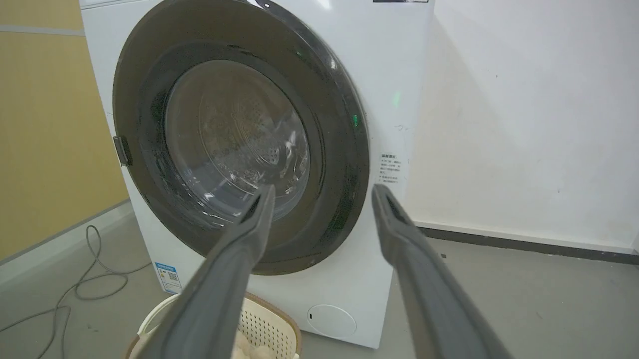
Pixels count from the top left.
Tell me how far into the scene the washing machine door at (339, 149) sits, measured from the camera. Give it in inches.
13.6
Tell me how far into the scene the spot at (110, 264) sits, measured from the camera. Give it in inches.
32.5
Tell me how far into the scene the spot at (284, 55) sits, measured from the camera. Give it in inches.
12.4
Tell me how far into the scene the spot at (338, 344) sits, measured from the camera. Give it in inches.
23.0
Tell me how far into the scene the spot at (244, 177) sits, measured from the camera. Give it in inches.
19.9
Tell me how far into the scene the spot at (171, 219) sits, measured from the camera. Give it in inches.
19.5
